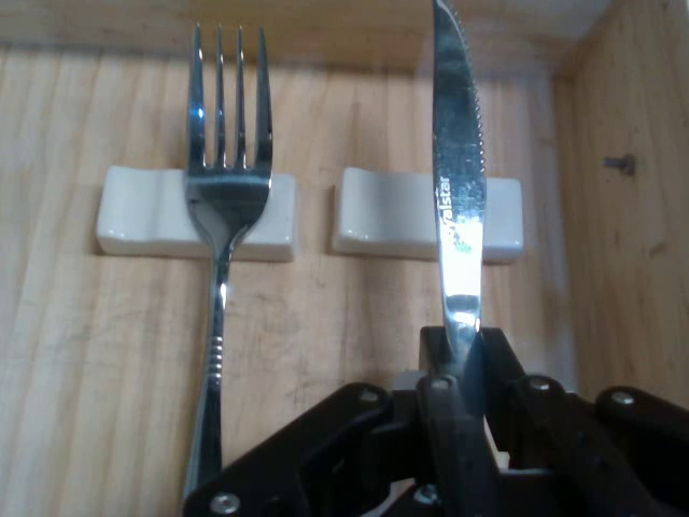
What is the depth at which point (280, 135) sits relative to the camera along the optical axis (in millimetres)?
282

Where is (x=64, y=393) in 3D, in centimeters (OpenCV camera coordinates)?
(-10.1, 4.9, 23.7)

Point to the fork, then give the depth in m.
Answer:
[224, 215], 0.240 m

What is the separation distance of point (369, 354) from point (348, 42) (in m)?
0.133

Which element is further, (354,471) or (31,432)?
(31,432)

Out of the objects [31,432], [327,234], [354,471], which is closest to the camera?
[354,471]

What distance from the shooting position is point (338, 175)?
277 mm

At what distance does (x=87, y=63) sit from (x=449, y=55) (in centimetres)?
17.5

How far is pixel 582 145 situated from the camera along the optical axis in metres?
0.273

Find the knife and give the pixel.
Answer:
(455, 206)

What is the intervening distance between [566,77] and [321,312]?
154 mm

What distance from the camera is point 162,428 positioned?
23.5 centimetres

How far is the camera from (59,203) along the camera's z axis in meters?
0.263

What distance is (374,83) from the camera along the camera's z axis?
29.4 centimetres

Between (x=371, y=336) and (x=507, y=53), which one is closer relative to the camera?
(x=371, y=336)

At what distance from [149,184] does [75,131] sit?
0.170 ft

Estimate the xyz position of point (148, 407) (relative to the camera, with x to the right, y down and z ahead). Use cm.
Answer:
(-7.1, 5.4, 23.7)

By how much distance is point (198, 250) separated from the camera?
0.822 ft

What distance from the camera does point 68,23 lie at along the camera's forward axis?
27.6cm
